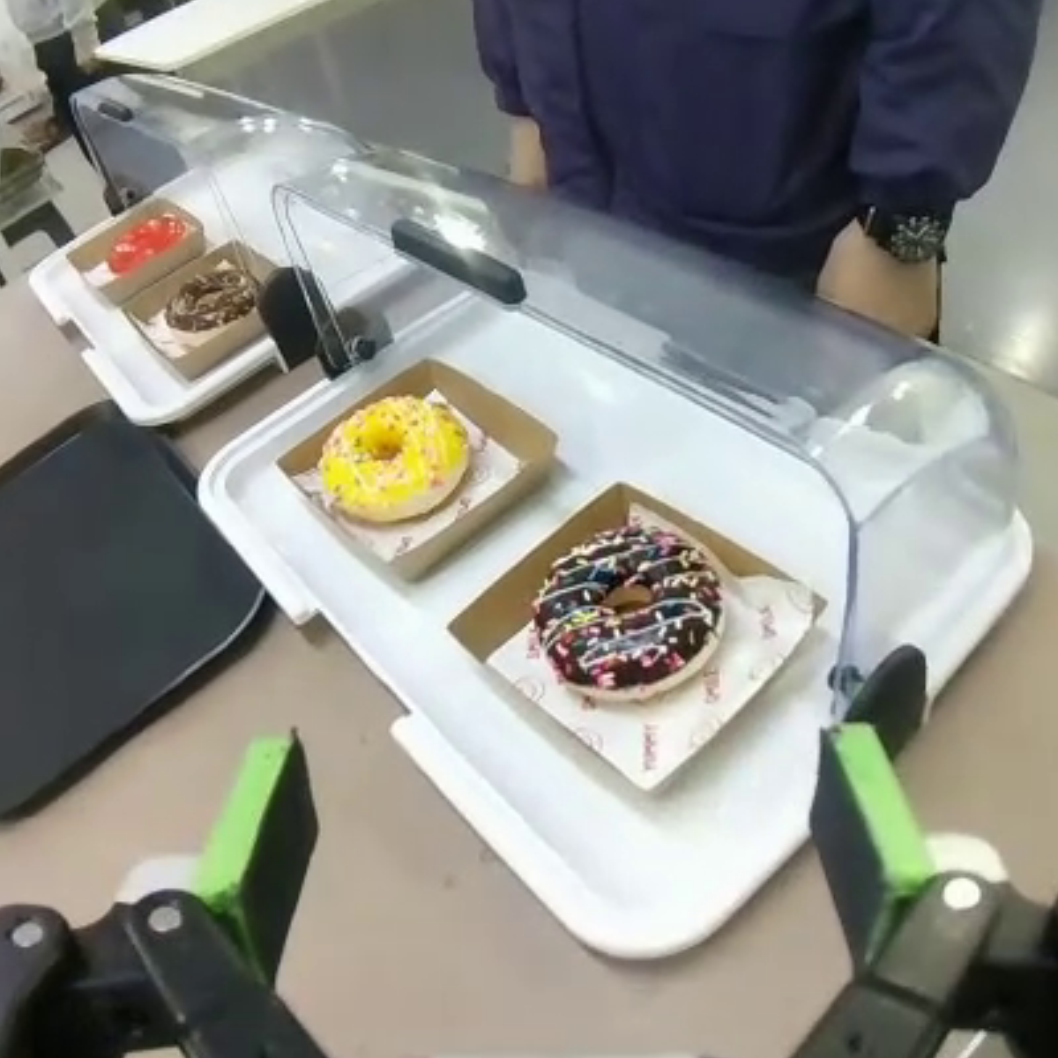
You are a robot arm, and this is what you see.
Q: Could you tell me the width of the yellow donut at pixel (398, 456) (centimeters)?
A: 8.8
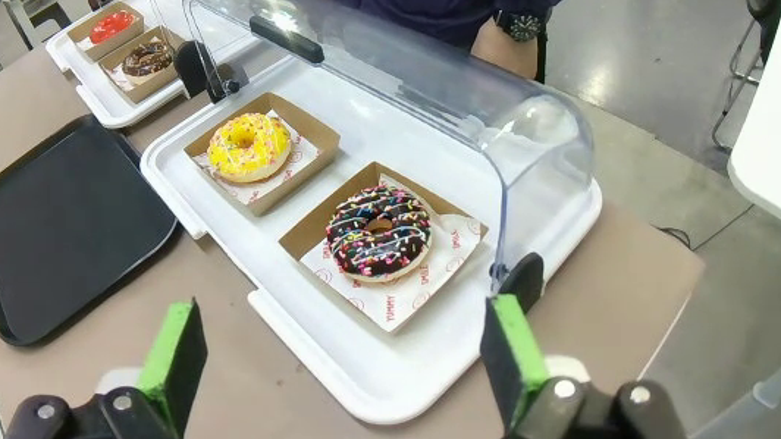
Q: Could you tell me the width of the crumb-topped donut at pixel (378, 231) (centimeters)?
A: 9.1
